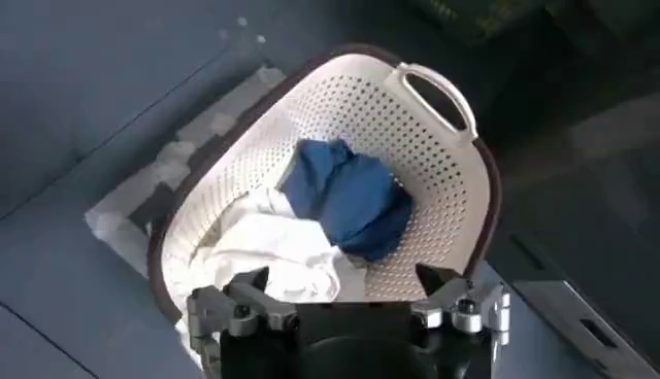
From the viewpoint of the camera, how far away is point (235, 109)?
1.992 feet

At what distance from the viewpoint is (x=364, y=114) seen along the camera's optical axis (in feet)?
1.758

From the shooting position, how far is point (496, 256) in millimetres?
656

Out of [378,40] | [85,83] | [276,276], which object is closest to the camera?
[276,276]

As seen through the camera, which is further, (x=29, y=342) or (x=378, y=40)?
(x=378, y=40)

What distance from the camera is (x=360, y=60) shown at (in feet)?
1.447

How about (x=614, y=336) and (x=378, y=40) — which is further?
(x=378, y=40)

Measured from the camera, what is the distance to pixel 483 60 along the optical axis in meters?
0.885

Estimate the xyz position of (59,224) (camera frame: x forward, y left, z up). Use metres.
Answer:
(0.467, 0.376, -0.042)

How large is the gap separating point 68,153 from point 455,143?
0.559 meters

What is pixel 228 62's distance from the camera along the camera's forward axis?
63.4cm

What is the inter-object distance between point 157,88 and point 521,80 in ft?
2.898

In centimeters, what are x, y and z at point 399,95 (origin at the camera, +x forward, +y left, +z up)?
(47.1, -9.5, 13.7)

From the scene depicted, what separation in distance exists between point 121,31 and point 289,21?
1.029 feet

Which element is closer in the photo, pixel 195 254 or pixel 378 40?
pixel 195 254

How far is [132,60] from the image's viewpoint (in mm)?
572

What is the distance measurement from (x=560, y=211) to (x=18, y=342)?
0.736m

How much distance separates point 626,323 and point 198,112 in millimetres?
785

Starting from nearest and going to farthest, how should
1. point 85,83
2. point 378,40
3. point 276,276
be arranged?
point 276,276 < point 85,83 < point 378,40

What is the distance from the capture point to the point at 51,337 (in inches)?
16.88

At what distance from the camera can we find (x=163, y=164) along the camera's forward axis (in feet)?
1.756

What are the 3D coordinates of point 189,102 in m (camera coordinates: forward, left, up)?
(0.585, 0.245, 0.158)

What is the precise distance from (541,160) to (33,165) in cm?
71.2
